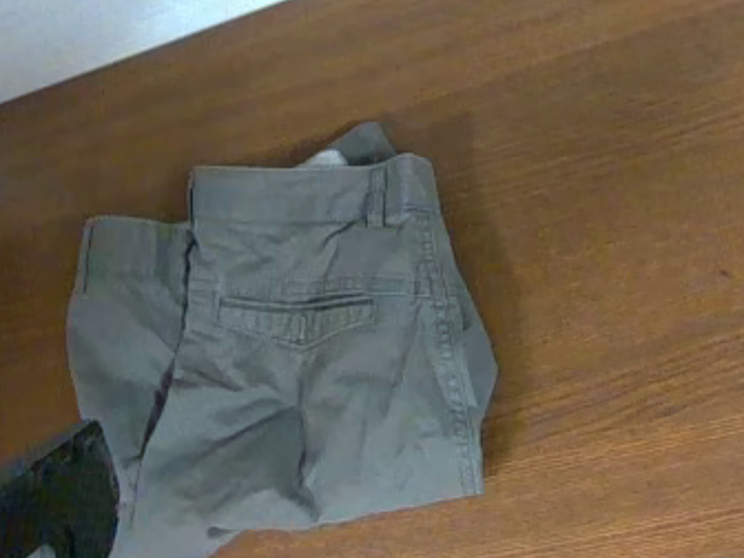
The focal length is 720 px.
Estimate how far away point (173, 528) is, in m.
0.43
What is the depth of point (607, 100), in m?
0.53
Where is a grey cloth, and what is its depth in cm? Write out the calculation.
Location: (282, 364)
Endpoints: (79, 400), (468, 296)
Span in pixels = √((468 - 79)² + (400 - 296)²) = 403 px
True span ≈ 26.6 cm
Distance from the camera = focal length × true span / span in pixels = 720 × 26.6 / 403 = 47.5 cm
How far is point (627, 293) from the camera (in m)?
0.48
